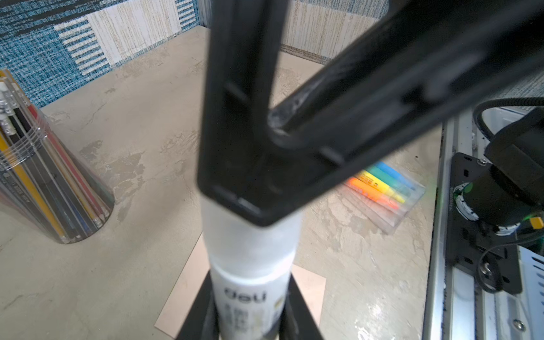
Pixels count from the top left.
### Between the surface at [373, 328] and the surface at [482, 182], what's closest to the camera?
The surface at [373, 328].

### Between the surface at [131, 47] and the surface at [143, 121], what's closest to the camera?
The surface at [143, 121].

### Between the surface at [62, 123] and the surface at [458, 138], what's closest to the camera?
The surface at [62, 123].

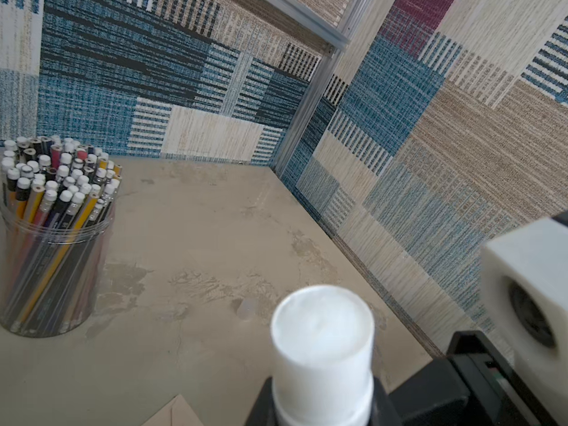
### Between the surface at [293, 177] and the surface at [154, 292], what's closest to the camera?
The surface at [154, 292].

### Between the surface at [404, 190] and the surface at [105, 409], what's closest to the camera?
The surface at [105, 409].

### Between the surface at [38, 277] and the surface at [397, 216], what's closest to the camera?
The surface at [38, 277].

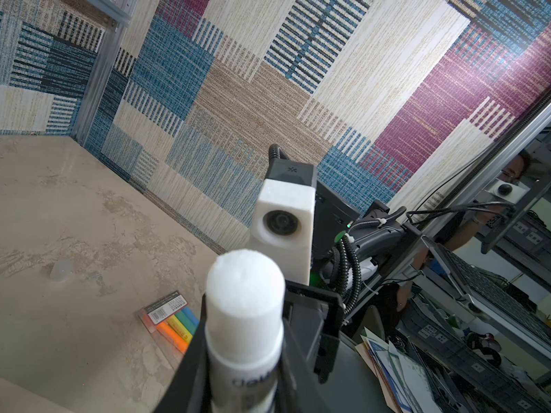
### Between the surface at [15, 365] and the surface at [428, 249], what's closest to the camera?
The surface at [15, 365].

